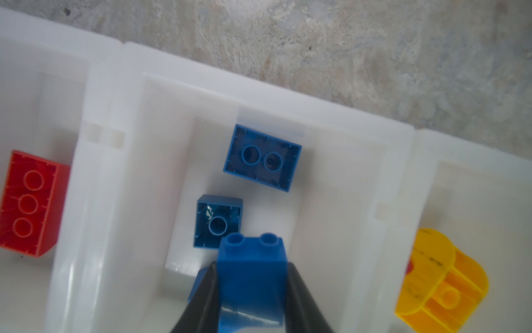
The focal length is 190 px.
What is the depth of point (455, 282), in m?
0.12
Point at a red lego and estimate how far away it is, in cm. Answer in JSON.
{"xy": [34, 194], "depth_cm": 13.0}
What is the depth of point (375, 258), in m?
0.08
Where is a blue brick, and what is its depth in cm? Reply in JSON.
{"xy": [252, 265], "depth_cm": 8.1}
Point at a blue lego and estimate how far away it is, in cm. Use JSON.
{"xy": [263, 157], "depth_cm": 13.3}
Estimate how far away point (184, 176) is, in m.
0.15
